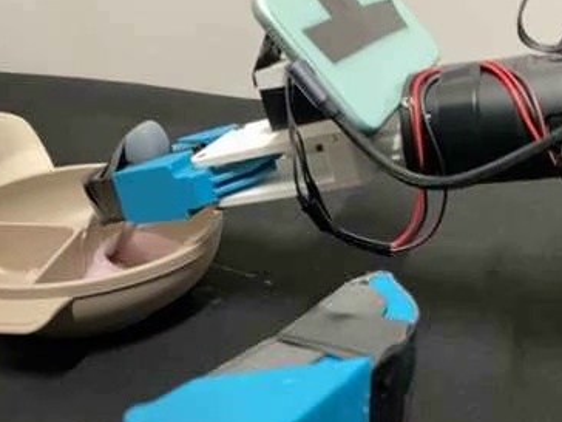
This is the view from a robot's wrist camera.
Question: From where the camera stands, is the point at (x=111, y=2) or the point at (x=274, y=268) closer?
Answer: The point at (x=274, y=268) sits closer.

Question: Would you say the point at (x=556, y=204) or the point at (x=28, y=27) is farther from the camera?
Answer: Looks like the point at (x=28, y=27).

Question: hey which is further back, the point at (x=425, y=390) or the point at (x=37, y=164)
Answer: The point at (x=37, y=164), it's more distant.

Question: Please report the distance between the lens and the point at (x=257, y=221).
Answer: It's 49.6cm away.

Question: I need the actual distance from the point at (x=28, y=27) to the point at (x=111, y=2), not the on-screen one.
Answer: Around 13.5cm.

